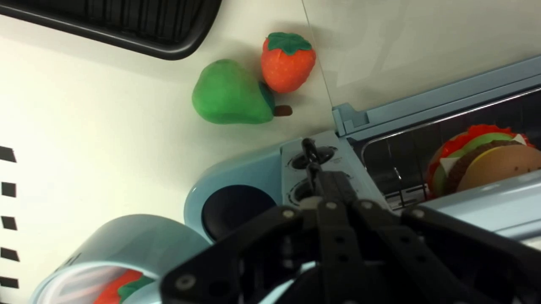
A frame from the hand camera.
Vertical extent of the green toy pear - 6 centimeters
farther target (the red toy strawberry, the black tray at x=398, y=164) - the black tray
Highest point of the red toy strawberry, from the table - 5 centimeters
